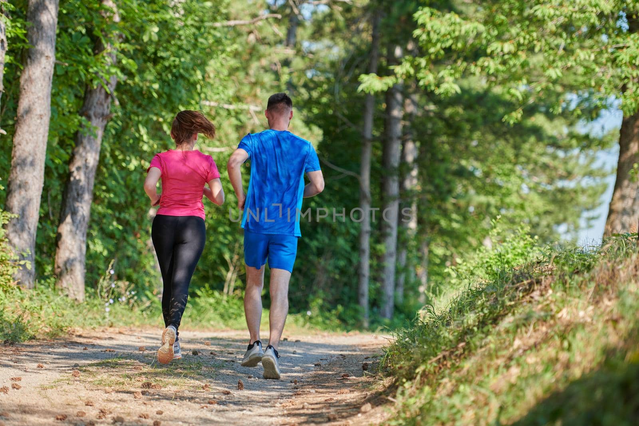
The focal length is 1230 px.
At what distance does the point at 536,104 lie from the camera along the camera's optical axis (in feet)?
140

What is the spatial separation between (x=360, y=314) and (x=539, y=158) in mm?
29973

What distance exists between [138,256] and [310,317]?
20.6 ft

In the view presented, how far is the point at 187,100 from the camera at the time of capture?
77.7 feet

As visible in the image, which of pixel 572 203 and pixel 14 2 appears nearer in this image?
pixel 14 2

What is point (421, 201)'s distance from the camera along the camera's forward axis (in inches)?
1527

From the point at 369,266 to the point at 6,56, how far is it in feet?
65.9

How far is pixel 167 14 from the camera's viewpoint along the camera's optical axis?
20.6 m

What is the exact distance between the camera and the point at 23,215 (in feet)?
53.1

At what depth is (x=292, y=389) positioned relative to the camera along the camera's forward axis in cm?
970

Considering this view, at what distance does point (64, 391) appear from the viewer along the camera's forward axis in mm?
8445

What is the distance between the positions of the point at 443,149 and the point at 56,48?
23.3 metres

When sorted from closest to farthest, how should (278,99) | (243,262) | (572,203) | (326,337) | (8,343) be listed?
(278,99), (8,343), (326,337), (243,262), (572,203)

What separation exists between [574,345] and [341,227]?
28783 mm

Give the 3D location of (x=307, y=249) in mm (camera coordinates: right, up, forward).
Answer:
(-338, -1009, 34125)

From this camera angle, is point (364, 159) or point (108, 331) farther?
point (364, 159)

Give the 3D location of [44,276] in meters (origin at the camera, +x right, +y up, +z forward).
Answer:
(-4.51, -1.04, 20.16)

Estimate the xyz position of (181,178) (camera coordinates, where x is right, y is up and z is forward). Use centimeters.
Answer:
(-117, 29, 1038)

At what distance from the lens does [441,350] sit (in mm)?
7613

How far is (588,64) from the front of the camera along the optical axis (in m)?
21.9

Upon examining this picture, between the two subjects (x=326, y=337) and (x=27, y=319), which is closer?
(x=27, y=319)

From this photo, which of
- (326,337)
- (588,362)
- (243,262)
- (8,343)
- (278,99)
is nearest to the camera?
(588,362)

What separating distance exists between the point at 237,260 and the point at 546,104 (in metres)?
15.0
